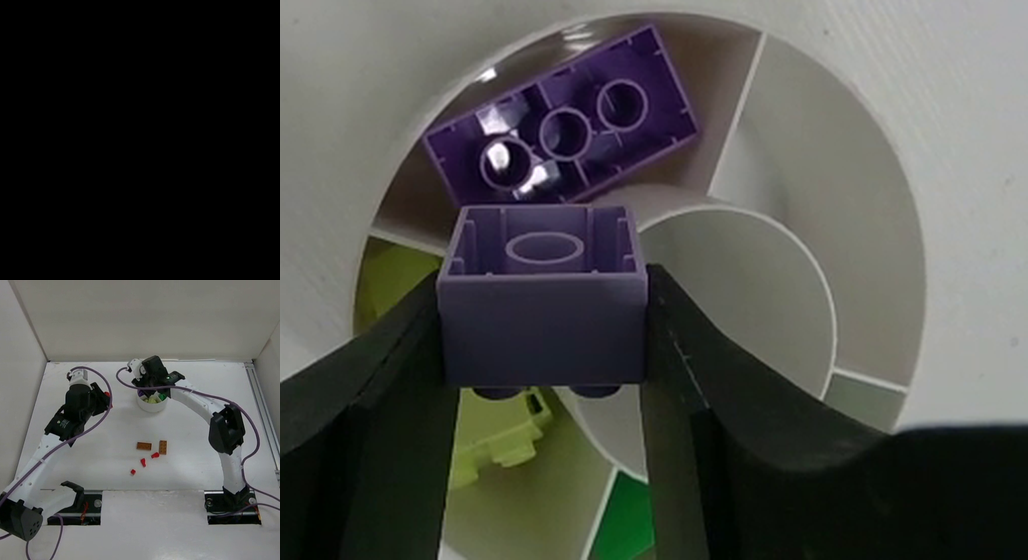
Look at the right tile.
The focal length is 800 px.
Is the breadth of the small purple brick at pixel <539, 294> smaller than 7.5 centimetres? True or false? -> True.
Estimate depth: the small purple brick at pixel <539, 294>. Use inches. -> 4.8 inches.
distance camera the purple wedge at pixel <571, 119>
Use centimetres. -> 19.4 centimetres.
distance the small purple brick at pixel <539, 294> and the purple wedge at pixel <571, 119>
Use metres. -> 0.079 metres.
